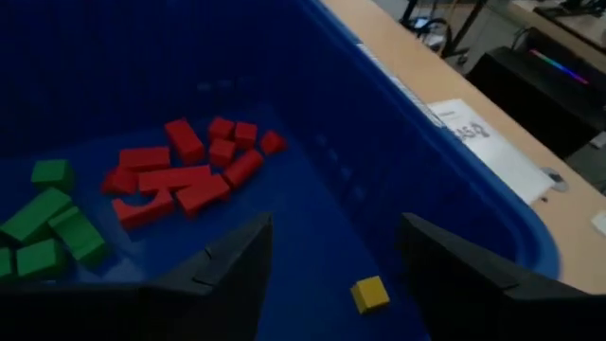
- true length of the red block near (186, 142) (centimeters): 6.9
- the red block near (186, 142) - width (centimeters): 3.4
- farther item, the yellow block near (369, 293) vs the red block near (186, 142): red block
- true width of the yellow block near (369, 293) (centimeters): 3.8
